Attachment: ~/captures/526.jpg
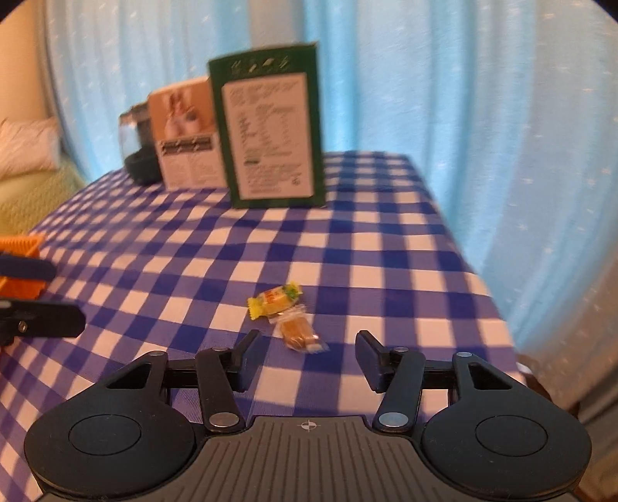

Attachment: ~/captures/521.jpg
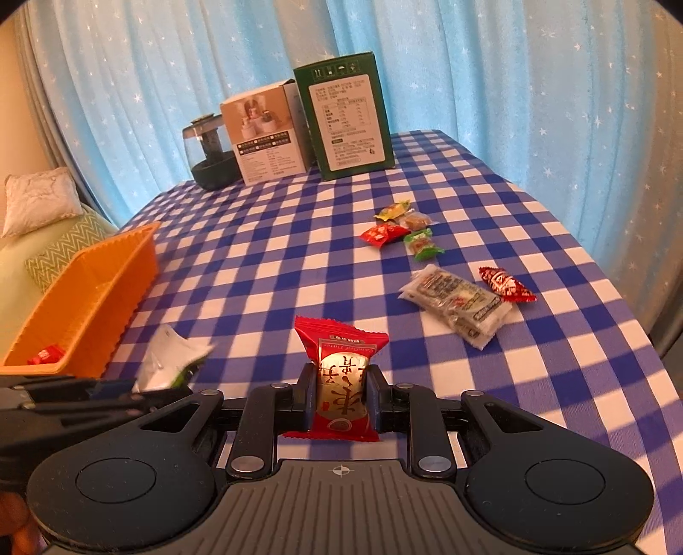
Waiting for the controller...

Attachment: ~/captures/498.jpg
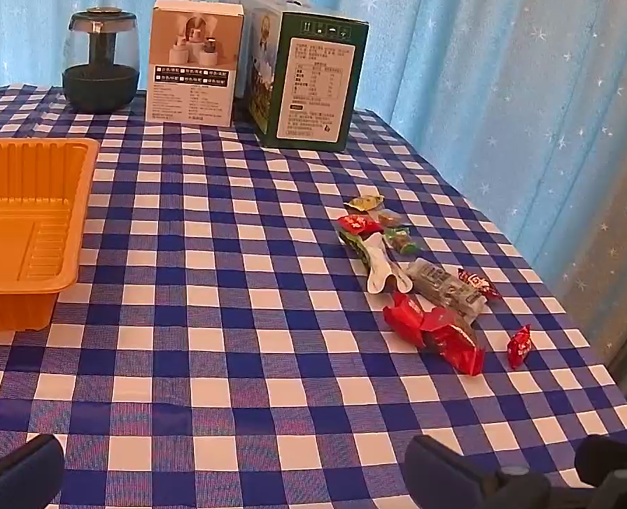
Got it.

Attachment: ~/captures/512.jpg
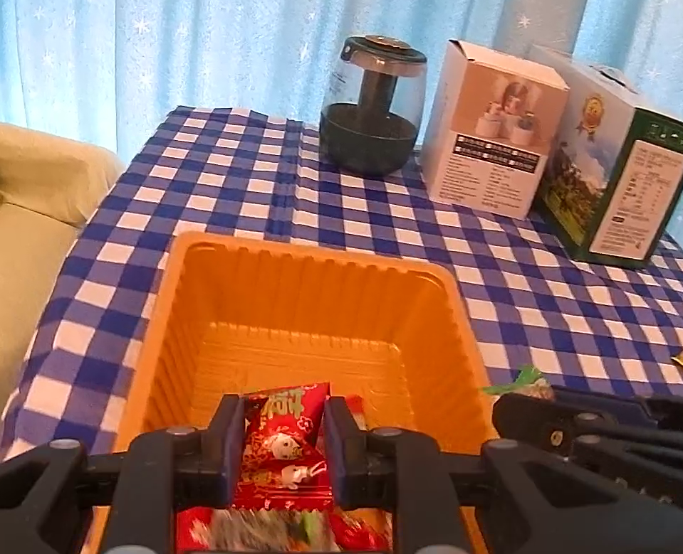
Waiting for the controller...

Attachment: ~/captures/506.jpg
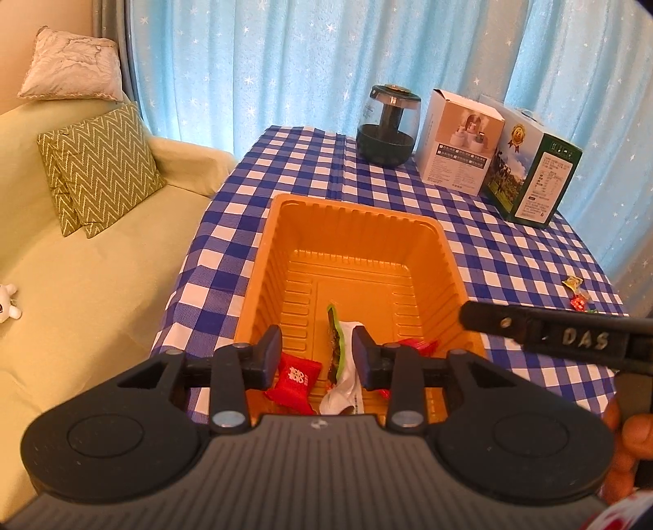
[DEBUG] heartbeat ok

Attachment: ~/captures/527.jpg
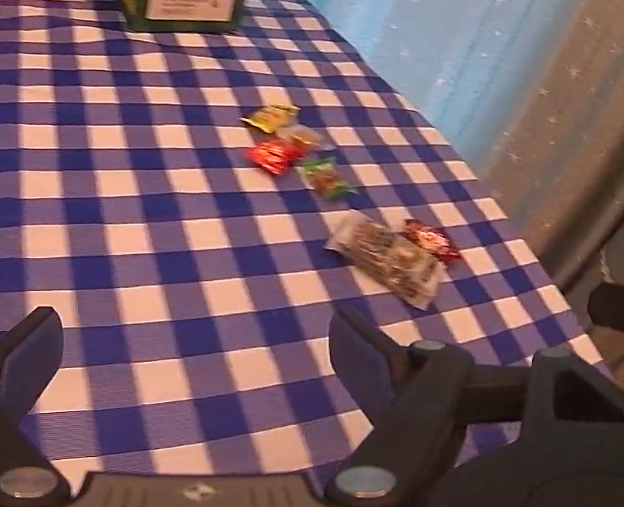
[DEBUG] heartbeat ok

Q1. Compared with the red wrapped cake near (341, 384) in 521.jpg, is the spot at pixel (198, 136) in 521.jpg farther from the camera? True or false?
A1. true

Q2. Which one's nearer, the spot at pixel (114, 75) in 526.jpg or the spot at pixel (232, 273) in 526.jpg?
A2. the spot at pixel (232, 273) in 526.jpg

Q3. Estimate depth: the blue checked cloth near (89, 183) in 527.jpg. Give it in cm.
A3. roughly 39.5 cm

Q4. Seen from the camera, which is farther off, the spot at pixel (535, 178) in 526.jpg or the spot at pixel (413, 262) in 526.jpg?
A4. the spot at pixel (535, 178) in 526.jpg

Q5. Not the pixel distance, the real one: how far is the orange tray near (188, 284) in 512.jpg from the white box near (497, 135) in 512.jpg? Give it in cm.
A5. roughly 41.9 cm

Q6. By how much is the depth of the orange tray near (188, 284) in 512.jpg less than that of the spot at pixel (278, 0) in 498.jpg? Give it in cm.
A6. 42.9 cm

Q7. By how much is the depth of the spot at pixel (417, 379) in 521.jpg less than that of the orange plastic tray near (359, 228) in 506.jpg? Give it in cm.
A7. 16.0 cm

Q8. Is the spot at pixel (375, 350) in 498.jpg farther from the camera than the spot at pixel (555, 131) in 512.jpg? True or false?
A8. false

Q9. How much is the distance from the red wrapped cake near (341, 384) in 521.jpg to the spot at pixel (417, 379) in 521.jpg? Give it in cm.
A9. roughly 10.0 cm

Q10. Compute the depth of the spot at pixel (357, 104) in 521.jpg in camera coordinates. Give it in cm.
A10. roughly 43.5 cm

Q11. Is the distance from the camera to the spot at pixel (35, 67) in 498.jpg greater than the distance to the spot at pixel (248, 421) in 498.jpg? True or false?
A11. true

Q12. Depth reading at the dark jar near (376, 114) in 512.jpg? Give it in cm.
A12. roughly 64.3 cm

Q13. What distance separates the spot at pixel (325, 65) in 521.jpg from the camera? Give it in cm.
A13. roughly 39.1 cm

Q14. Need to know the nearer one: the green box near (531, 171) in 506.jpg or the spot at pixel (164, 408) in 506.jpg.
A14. the spot at pixel (164, 408) in 506.jpg

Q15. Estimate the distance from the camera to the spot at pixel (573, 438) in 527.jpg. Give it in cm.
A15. roughly 7.2 cm

